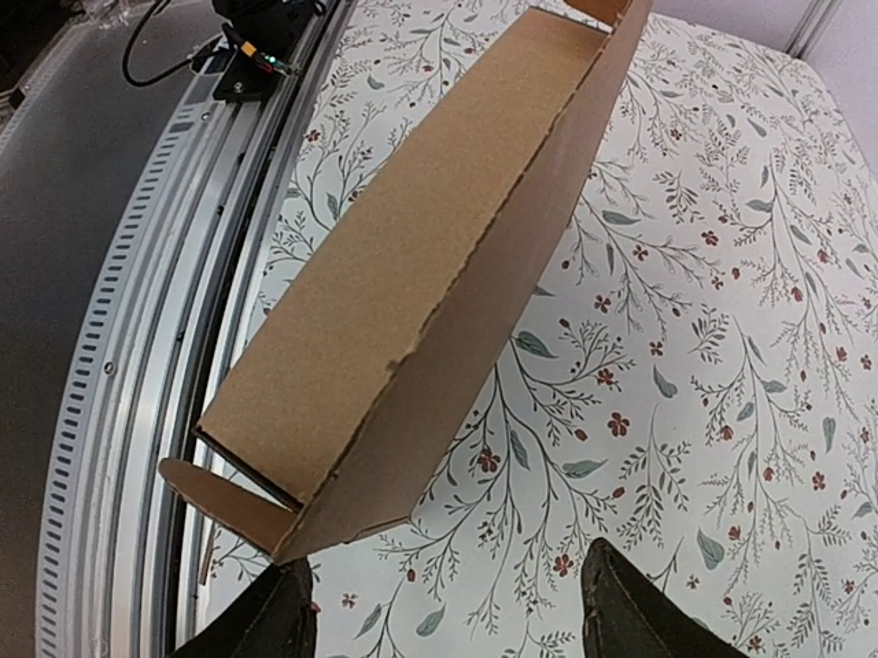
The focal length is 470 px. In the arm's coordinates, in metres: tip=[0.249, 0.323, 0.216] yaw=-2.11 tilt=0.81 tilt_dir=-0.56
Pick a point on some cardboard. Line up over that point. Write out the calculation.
Cardboard: at (339, 410)
Going straight down, the gripper lands at: (441, 526)
Offset right in the image ≈ -0.030 m
Offset up in the image ≈ 0.043 m
Image right, in the arm's axes = (cos(yaw), sin(yaw)) = (cos(-2.11), sin(-2.11)) = (-0.513, -0.858)
Image up, in the arm's axes = (-sin(yaw), cos(yaw)) = (0.858, -0.513)
Move = offset right × image right + offset up × image up = -0.030 × (-0.513, -0.858) + 0.043 × (0.858, -0.513) = (0.052, 0.004) m
Target = tip + move = (0.249, 0.323) + (0.052, 0.004) = (0.301, 0.327) m
Distance to move = √(0.052² + 0.004²) = 0.052 m
Lined up already (within 0.02 m)? 0.052 ≥ 0.02, so no
